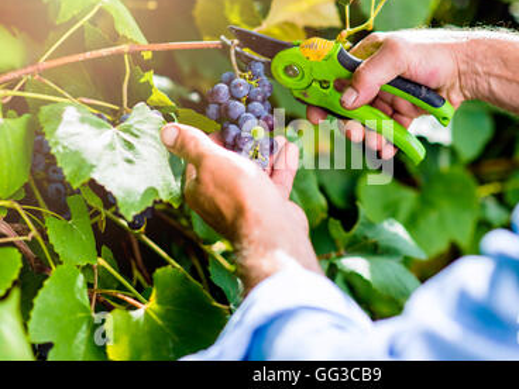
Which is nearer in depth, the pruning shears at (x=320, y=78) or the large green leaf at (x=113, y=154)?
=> The large green leaf, by the look of it.
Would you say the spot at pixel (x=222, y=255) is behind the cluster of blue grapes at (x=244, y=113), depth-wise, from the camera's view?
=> Yes.
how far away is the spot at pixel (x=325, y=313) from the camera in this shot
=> Its depth is about 63.8 centimeters.
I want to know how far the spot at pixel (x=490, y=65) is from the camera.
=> Estimated at 92.8 centimeters.
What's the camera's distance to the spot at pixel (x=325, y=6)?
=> 98.1 centimeters.
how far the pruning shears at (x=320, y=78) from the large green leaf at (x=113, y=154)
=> 21.3 centimeters or so.
